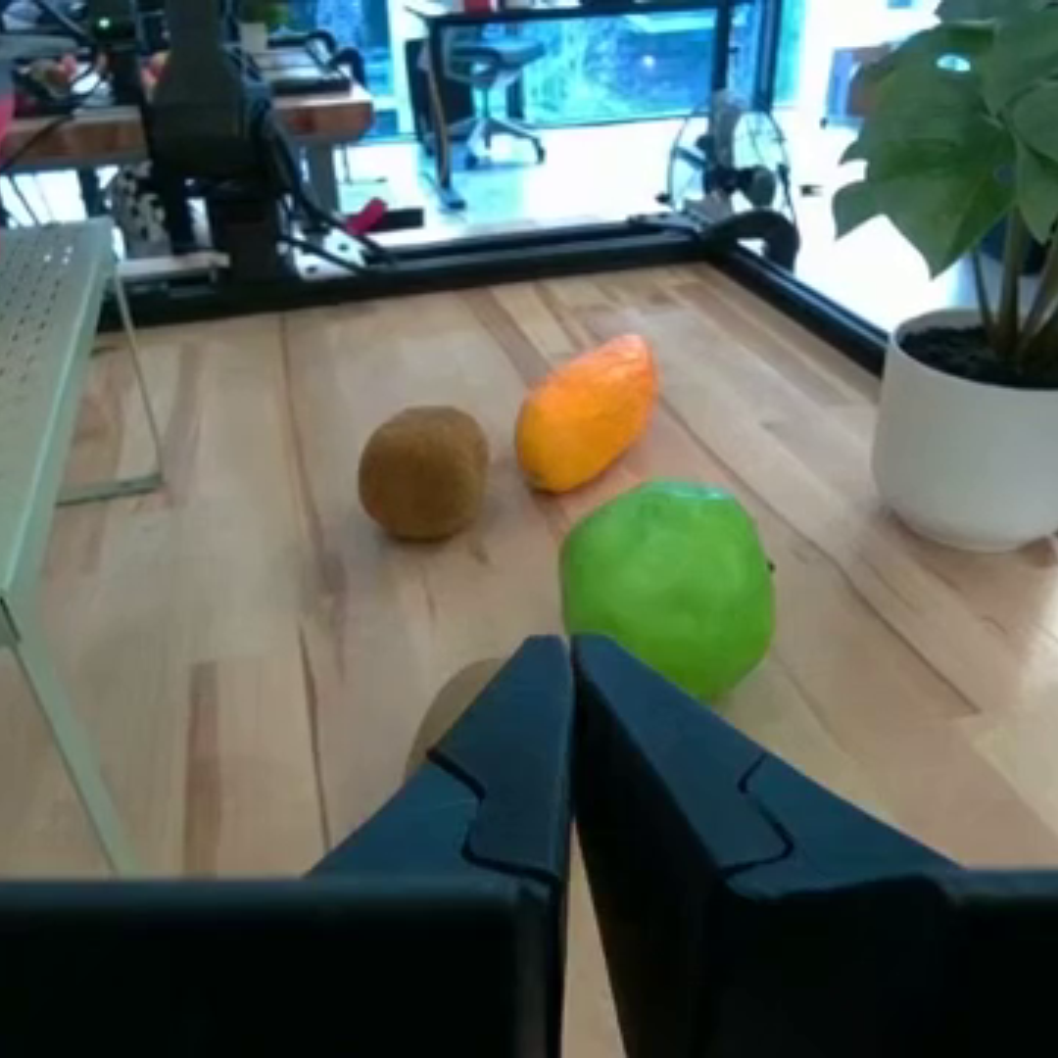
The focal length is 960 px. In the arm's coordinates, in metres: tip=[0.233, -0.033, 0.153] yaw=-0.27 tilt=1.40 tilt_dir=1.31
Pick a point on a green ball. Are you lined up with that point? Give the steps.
Green ball: pixel (668, 589)
Spot straight below the gripper: below the picture
Offset right in the picture ~ 0.038 m
Offset up in the picture ~ 0.170 m
Picture right, in the arm's axes = (cos(yaw), sin(yaw)) = (cos(-0.27), sin(-0.27)) = (0.964, -0.267)
Picture up, in the arm's axes = (-sin(yaw), cos(yaw)) = (0.267, 0.964)
Move = offset right * picture right + offset up * picture up = 0.038 * (0.964, -0.267) + 0.170 * (0.267, 0.964) = (0.082, 0.154) m
Goal = tip + move = (0.233, -0.033) + (0.082, 0.154) = (0.315, 0.121) m
Distance to move = sqrt(0.082**2 + 0.154**2) = 0.174 m
Lined up (within 0.02 m)? 0.174 >= 0.02, so no
